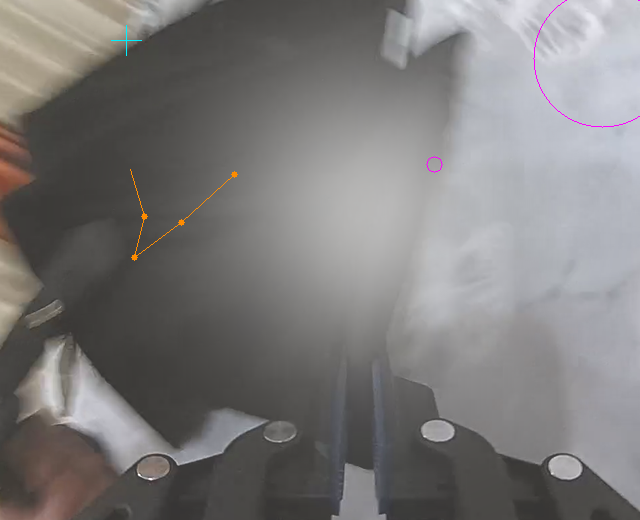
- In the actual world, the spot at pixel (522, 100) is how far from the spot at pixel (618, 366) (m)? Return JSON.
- {"answer_m": 0.127}
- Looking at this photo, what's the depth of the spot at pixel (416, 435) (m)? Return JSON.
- {"answer_m": 0.080}
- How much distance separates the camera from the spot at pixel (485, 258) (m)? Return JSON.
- {"answer_m": 0.160}
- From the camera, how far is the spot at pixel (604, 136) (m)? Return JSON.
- {"answer_m": 0.134}
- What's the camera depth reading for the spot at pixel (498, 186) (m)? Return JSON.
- {"answer_m": 0.166}
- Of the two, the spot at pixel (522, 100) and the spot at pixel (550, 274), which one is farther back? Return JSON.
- {"answer": "spot at pixel (522, 100)"}
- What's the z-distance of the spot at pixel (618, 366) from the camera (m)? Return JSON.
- {"answer_m": 0.108}
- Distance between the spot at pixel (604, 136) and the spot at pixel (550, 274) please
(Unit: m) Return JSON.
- {"answer_m": 0.063}
